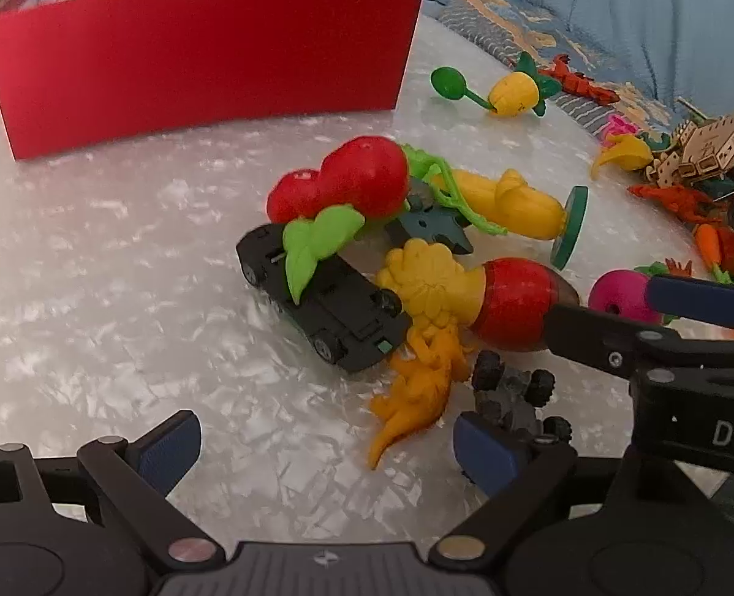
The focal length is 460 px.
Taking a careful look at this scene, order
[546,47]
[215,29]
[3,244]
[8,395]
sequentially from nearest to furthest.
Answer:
1. [8,395]
2. [3,244]
3. [215,29]
4. [546,47]

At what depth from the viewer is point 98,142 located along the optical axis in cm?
26.3

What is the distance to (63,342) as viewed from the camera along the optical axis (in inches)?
6.73

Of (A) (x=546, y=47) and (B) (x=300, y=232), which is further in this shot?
(A) (x=546, y=47)

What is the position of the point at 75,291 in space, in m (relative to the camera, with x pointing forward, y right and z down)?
(0.190, -0.142, -0.004)

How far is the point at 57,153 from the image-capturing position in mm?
254

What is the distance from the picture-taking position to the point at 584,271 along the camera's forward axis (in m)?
0.278

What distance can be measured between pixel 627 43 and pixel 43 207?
112.8cm

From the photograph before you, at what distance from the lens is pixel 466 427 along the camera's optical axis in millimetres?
127

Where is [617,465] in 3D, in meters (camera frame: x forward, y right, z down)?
(0.083, 0.055, 0.036)

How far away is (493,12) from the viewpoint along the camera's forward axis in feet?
2.275

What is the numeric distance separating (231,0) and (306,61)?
73 millimetres

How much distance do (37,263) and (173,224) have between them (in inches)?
3.14

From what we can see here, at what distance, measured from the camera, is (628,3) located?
2.561 feet

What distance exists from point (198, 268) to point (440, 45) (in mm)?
485

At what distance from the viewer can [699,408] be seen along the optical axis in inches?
3.14

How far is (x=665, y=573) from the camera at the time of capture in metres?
0.046

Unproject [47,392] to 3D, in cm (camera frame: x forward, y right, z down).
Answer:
(15.4, -13.3, 4.0)

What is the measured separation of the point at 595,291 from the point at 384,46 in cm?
22.8

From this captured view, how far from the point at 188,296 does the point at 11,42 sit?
0.656 feet

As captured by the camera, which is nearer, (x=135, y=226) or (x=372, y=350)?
(x=372, y=350)

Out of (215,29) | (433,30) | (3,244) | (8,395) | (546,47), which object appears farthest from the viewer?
(546,47)

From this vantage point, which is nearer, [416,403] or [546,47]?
[416,403]
